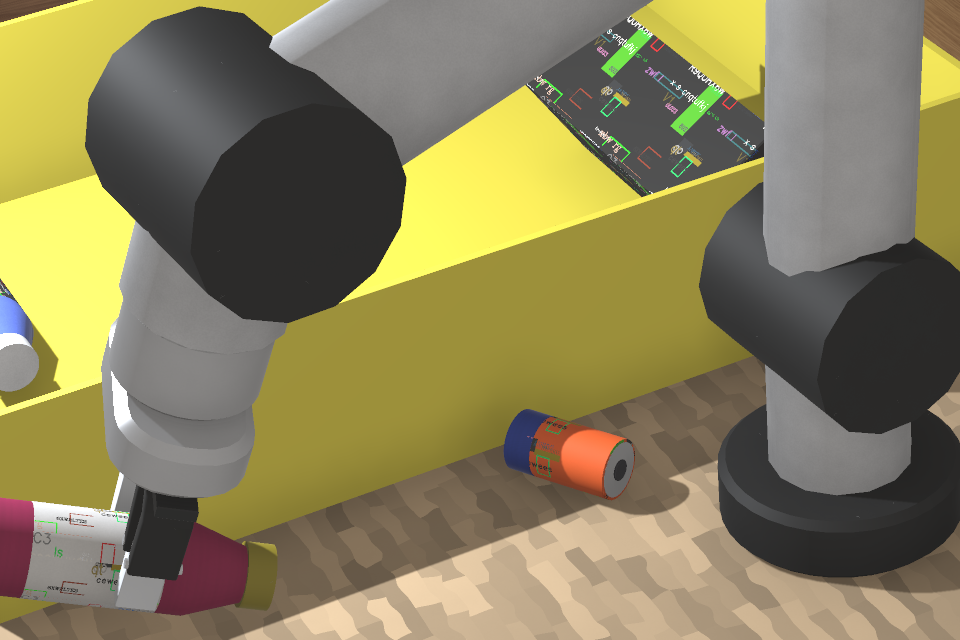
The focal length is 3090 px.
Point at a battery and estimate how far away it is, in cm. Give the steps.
Location: (569, 454)
Endpoints: (506, 434), (631, 473)
Size in the image = √((631 − 506)² + (473 − 434)²) = 131 px
Actual size ≈ 6.9 cm
Distance = focal length × actual size / size in the image = 3090 × 6.9 / 131 = 162.8 cm
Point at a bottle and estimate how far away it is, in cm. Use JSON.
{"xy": [95, 555], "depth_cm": 134.2}
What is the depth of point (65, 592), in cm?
134.5
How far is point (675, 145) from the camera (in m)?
1.743
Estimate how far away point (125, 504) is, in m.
1.375
